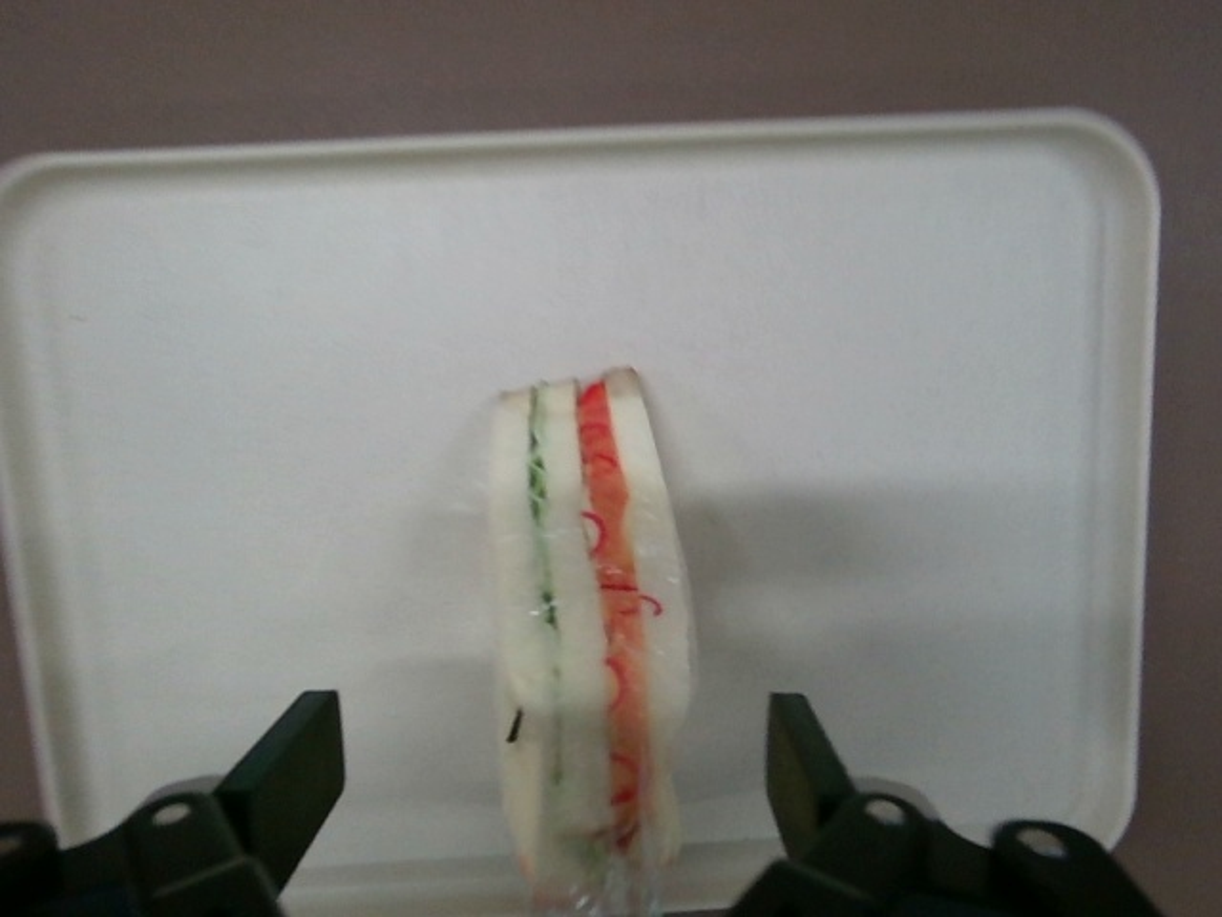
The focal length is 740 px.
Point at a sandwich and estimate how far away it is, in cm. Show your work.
Location: (583, 633)
Endpoints: (498, 649), (694, 639)
Size in the image = sqrt((694 - 498)**2 + (649 - 639)**2) = 196 px
Real size ~ 5.0 cm
Distance from the camera = focal length * real size / size in the image = 740 * 5.0 / 196 = 18.9 cm
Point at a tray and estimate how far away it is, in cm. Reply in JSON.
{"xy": [249, 384], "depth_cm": 24.3}
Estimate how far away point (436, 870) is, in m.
0.266
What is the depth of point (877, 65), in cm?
23.8
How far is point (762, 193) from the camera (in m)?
0.242
